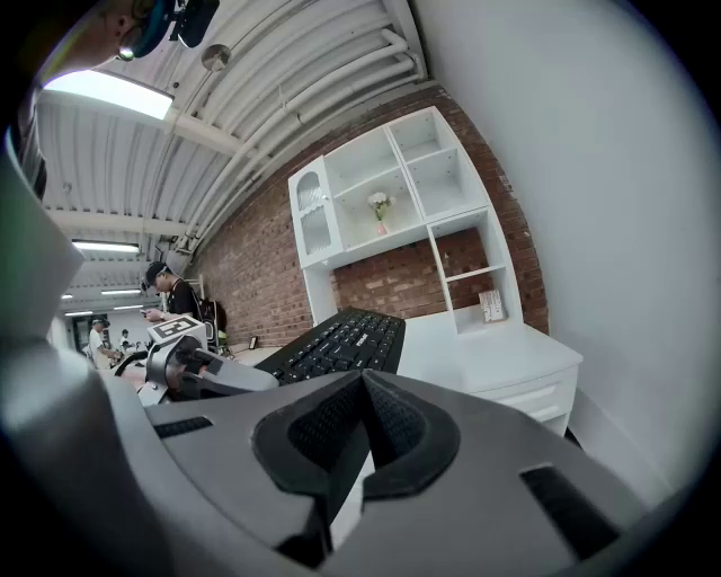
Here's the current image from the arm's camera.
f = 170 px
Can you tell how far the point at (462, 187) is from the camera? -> Around 0.795 metres.
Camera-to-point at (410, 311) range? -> Around 1.048 metres.
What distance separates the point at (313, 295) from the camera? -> Around 1.048 metres.
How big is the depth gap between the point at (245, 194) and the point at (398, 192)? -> Around 0.766 metres.
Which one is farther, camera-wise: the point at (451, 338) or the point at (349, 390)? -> The point at (451, 338).
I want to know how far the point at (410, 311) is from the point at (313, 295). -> Around 0.620 metres.
